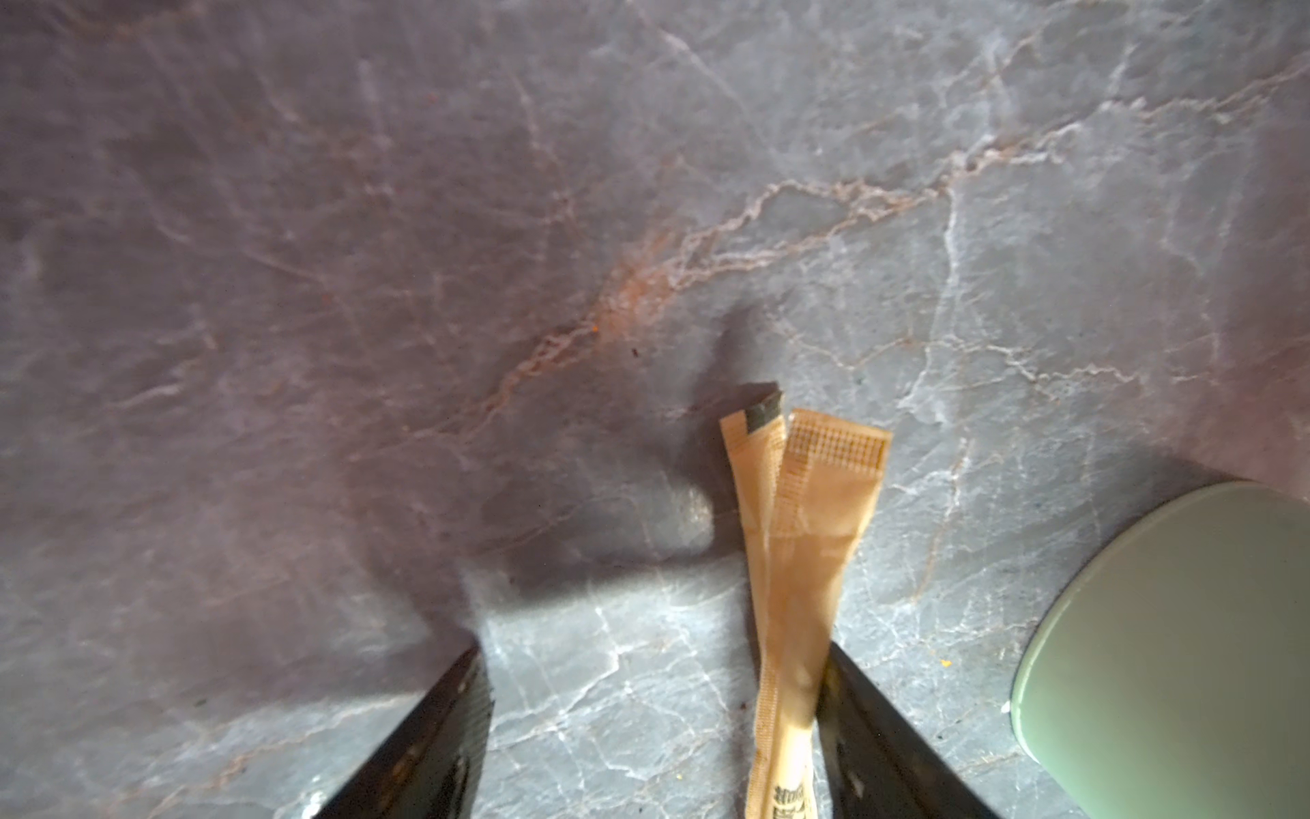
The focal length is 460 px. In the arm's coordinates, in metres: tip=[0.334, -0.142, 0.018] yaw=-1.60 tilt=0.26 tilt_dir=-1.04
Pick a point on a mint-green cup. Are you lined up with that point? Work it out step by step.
Mint-green cup: pixel (1162, 684)
Where the gripper would land: (643, 637)
Gap right in the picture ≈ 0.116 m
Gap up in the picture ≈ -0.013 m
Picture right, in the arm's axes = (cos(yaw), sin(yaw)) = (cos(-1.60), sin(-1.60)) = (-0.029, -1.000)
Picture up, in the arm's axes = (-sin(yaw), cos(yaw)) = (1.000, -0.029)
Move = gap right · picture right + gap up · picture up = 0.116 · (-0.029, -1.000) + (-0.013) · (1.000, -0.029) = (-0.016, -0.116) m
Target = tip + move = (0.334, -0.142) + (-0.016, -0.116) = (0.318, -0.258) m
Length of the move = √((-0.016)² + (-0.116)²) = 0.117 m
Lined up (within 0.02 m)? 0.117 ≥ 0.02, so no
